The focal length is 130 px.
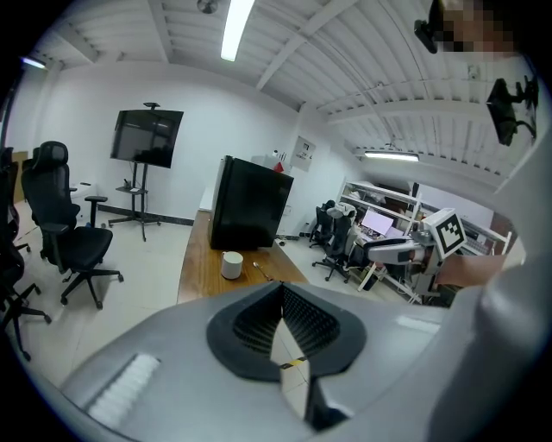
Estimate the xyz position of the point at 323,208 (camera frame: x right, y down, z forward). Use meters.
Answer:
(0.998, -0.259, 2.733)

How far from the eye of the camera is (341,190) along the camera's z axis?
3420mm

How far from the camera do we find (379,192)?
2.914 metres

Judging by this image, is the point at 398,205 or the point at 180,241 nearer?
the point at 180,241

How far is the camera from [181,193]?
74.85 inches

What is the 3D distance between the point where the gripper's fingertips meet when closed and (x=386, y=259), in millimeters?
209

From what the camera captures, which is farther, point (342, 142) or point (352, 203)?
point (352, 203)

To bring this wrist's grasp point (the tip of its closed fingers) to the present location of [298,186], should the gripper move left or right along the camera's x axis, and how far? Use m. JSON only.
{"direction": "right", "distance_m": 0.421}

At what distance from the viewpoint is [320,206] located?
10.458ft

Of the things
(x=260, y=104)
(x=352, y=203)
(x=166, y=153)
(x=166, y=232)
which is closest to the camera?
(x=166, y=153)

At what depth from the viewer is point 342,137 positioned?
9.389 feet

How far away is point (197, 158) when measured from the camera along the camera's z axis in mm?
1817

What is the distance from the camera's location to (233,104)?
1.683m

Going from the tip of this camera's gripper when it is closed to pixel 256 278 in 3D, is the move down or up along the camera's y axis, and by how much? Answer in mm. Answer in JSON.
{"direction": "down", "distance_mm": 215}

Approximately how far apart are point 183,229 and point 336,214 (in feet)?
8.305

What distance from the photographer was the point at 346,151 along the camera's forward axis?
306.9cm

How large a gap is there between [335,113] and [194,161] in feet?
9.259

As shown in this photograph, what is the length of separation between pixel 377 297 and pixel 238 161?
8.819ft

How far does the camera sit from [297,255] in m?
2.449

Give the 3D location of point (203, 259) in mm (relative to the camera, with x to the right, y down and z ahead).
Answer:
(-353, 187, 559)

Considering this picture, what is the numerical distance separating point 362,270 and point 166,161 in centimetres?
370.6

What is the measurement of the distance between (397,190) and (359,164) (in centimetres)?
189.5

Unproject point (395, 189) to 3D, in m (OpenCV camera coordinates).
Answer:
(4.259, -1.122, 3.708)

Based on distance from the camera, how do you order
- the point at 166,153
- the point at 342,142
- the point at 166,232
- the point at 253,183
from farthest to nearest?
the point at 342,142, the point at 166,232, the point at 166,153, the point at 253,183

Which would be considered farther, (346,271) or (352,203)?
(352,203)

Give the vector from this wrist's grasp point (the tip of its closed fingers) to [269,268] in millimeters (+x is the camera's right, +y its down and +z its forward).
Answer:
(-53, 203, 564)

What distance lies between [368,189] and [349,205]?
2282 mm
